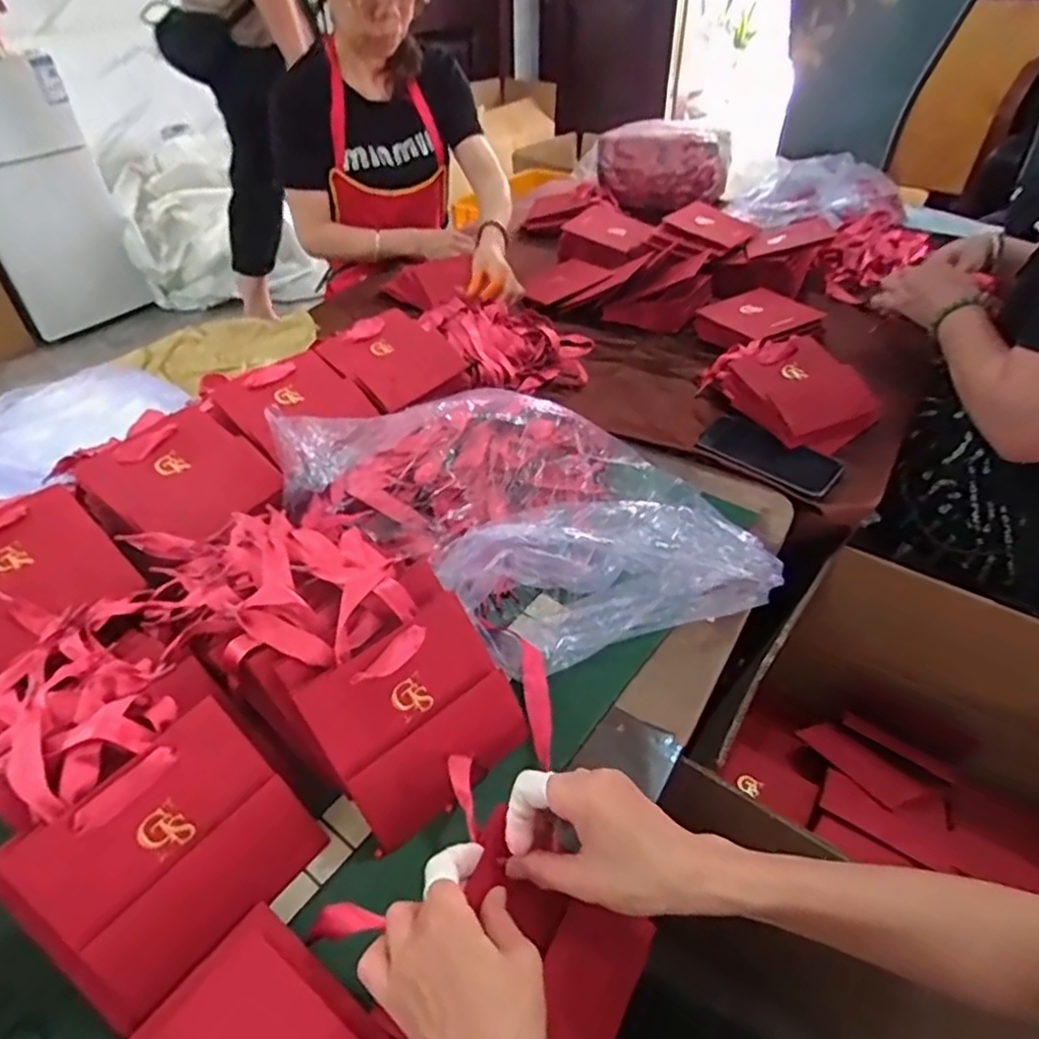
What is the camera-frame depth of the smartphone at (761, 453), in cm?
79.7
